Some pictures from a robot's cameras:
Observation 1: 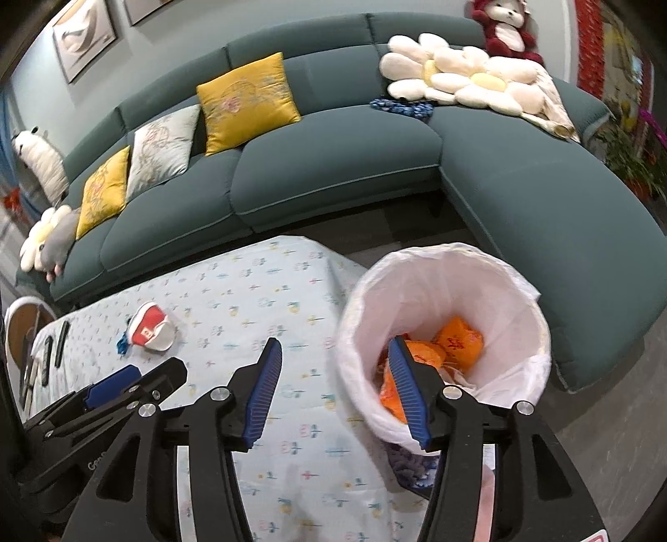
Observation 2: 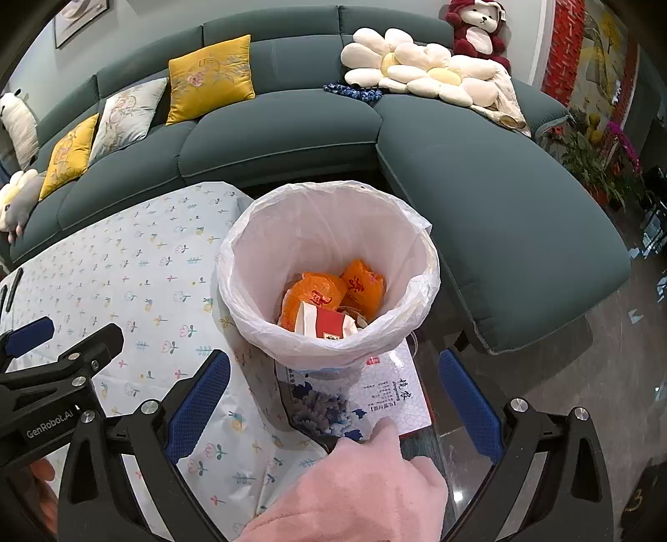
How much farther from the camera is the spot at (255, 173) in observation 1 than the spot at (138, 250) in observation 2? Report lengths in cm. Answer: 41.2 cm
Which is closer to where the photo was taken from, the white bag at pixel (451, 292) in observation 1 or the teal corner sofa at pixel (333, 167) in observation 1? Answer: the white bag
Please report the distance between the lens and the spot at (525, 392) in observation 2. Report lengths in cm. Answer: about 60.2 cm
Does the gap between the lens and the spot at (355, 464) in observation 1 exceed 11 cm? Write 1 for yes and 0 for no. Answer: 1
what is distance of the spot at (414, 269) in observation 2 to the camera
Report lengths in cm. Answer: about 33.1 cm
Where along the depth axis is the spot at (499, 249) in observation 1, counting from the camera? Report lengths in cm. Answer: about 50.4 cm
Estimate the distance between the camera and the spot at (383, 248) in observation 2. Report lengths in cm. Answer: about 40.4 cm
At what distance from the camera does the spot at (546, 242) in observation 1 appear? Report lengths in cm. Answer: about 39.5 cm
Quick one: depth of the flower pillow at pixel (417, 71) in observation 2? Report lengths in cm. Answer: about 88.0 cm
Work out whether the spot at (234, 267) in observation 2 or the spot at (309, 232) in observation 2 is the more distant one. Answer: the spot at (309, 232) in observation 2
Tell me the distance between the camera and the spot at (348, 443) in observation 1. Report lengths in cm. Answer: about 23.4 cm
